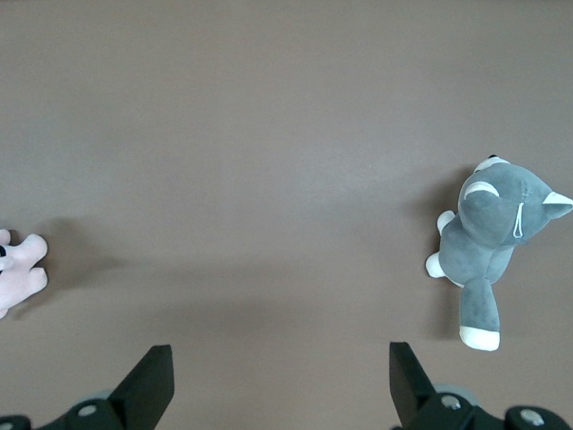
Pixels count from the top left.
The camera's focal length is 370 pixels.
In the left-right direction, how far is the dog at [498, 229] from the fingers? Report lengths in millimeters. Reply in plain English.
To be in line with the dog at [498, 229], the fingertips should slide 267 millimeters right.

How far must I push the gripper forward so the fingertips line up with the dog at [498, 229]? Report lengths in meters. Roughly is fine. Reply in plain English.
For the fingertips to be even with the dog at [498, 229], the arm must advance 0.32 meters.

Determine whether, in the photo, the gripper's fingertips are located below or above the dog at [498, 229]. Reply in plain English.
The gripper's fingertips appear below the dog at [498, 229] in the photo.

